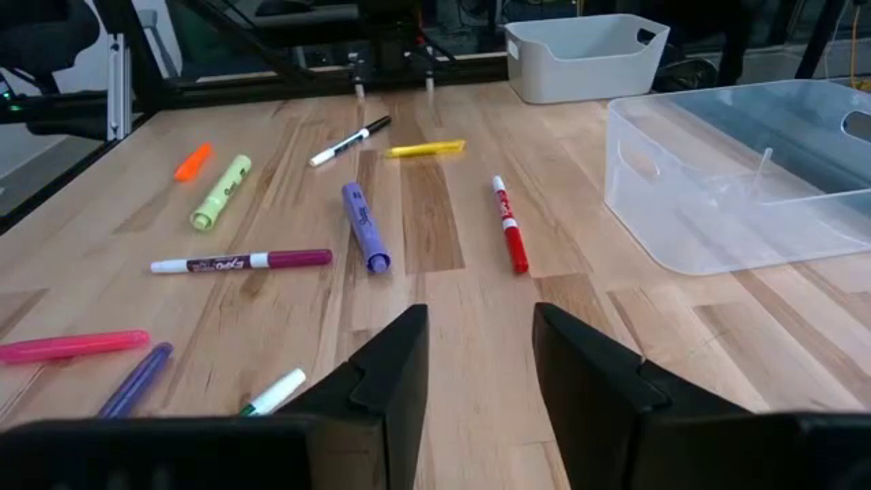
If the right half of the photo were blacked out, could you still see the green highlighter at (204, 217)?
Yes.

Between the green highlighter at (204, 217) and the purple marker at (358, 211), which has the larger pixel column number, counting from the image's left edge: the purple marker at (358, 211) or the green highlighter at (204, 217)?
The purple marker.

